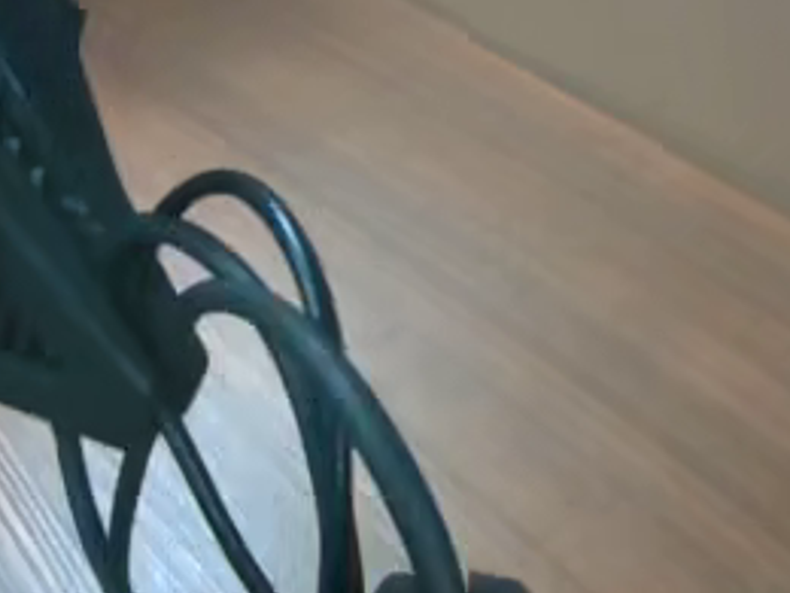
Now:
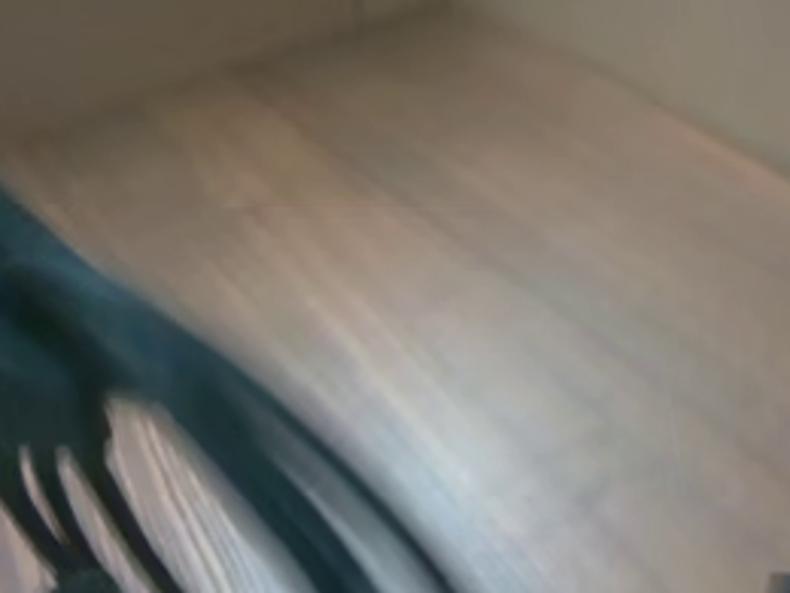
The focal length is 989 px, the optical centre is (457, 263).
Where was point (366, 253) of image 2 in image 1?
[137, 160]
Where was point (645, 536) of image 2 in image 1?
[433, 422]
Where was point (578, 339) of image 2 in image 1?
[361, 240]
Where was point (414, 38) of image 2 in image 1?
out of view
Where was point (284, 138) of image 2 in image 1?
hidden
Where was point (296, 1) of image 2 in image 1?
out of view
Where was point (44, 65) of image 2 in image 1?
out of view
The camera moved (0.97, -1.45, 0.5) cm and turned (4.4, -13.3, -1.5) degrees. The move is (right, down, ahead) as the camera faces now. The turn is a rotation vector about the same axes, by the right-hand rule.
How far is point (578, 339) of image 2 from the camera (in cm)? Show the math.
Match in image 1: (361, 240)
Lens distortion: small
Corrected for the turn = (361, 240) rotated by (-4.4, 13.3, 1.5) degrees = (591, 317)
Shift in y = 317 - 339 = -22 px
Pixels from centre = 317 - 263 = 54 px
Depth = (focal length × move down - pixels from centre × move ahead) / shift = (989 × (-1.45) - 54 × 0.5) / (-22) = (-1434.05 - 27) / (-22) = -1461.05 / (-22) = 66.4 cm
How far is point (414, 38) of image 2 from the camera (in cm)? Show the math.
Match in image 1: out of view, so can't triangulate
Depth ≈ 104.6 cm
